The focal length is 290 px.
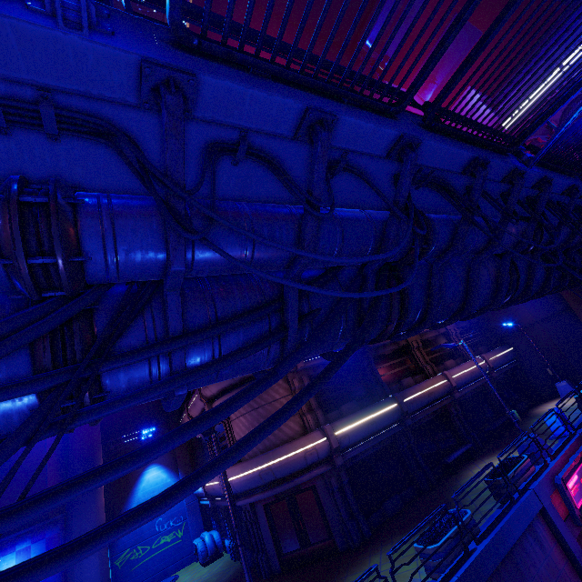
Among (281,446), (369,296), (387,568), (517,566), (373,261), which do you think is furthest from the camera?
(281,446)

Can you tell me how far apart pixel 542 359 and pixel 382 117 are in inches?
1081

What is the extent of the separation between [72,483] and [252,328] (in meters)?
2.24

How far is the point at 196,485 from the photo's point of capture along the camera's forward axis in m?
2.50

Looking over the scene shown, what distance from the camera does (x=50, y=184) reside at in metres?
2.37

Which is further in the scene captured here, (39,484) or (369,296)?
(39,484)

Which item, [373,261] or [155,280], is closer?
[155,280]

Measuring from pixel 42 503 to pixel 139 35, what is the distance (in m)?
3.49

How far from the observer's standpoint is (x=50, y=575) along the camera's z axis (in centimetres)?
194

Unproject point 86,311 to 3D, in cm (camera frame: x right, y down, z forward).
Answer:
(-207, 21, 296)

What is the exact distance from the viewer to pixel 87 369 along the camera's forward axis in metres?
2.63

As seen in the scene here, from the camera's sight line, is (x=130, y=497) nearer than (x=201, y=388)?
No

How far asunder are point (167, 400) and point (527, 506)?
1250cm

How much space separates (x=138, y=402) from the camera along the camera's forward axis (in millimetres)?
2852

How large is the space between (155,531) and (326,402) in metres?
15.8

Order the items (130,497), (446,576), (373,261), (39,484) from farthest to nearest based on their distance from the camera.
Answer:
(130,497) → (39,484) → (446,576) → (373,261)

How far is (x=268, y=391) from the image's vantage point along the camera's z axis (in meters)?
15.0

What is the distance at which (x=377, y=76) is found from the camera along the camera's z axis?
35656 millimetres

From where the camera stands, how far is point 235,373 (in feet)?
13.3

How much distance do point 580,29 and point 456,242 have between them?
106 feet

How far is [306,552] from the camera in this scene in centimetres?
1286

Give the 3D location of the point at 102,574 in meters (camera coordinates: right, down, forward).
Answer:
(-8.51, 12.78, 13.12)

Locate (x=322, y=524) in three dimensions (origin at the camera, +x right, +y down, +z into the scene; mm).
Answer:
(1403, 10433, 13016)
